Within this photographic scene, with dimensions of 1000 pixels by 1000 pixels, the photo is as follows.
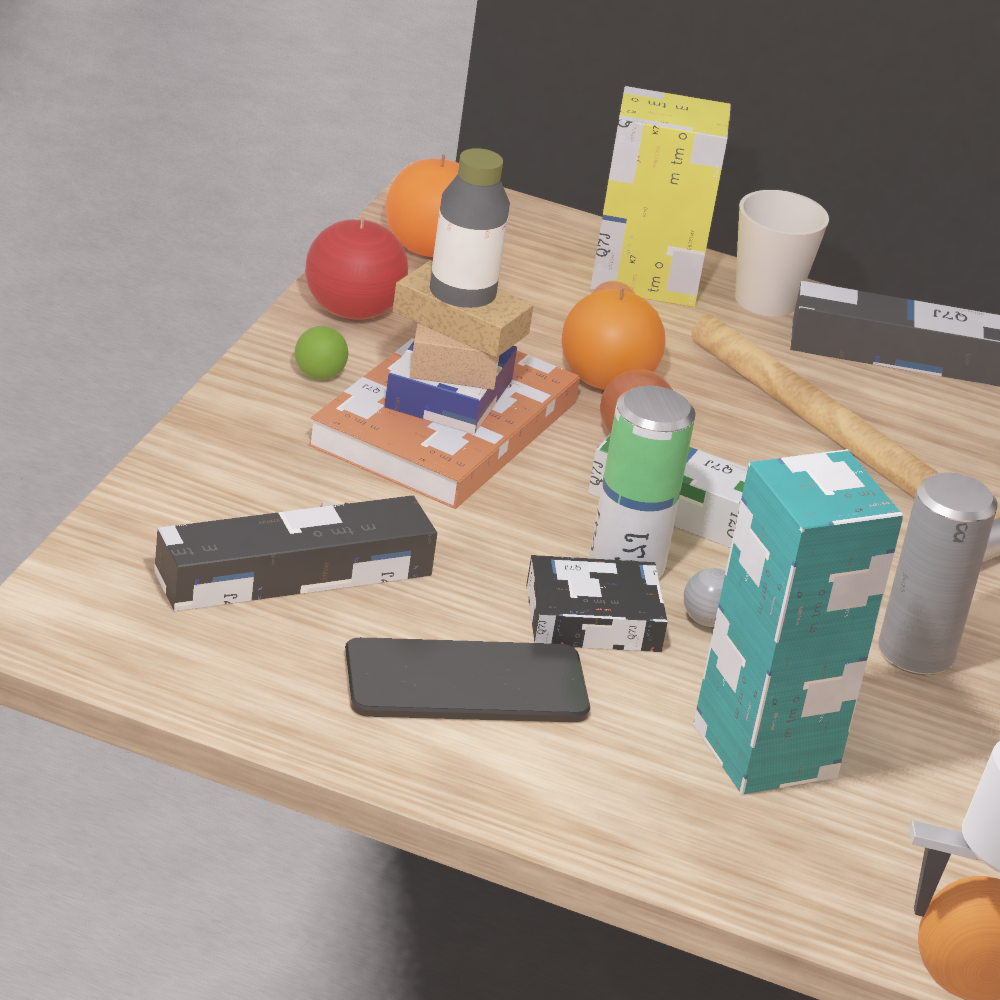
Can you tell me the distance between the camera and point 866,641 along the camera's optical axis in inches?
69.63

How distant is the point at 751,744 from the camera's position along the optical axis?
178.5 cm

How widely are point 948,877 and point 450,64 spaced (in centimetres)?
263.4

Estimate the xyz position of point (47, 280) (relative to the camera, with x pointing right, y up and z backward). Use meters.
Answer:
(-0.561, 0.272, -3.584)

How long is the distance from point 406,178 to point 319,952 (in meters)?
0.78

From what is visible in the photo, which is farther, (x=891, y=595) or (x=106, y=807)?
(x=106, y=807)

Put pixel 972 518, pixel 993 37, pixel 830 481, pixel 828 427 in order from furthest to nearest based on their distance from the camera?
1. pixel 993 37
2. pixel 828 427
3. pixel 972 518
4. pixel 830 481

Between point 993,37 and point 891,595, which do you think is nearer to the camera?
point 891,595

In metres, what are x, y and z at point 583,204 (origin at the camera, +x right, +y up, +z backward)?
(0.075, 0.264, -2.583)

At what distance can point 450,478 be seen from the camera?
2015 millimetres

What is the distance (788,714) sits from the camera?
5.838 ft

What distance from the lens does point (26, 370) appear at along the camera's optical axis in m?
3.41

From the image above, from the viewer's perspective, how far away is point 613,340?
2134 millimetres

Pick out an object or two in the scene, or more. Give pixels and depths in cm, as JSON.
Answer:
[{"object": "ball", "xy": [321, 352], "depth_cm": 211.5}]

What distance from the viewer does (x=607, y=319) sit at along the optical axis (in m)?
2.14

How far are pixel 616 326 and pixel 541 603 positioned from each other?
1.022ft

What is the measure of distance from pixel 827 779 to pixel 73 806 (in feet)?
3.76

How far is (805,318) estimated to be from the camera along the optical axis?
224.7cm
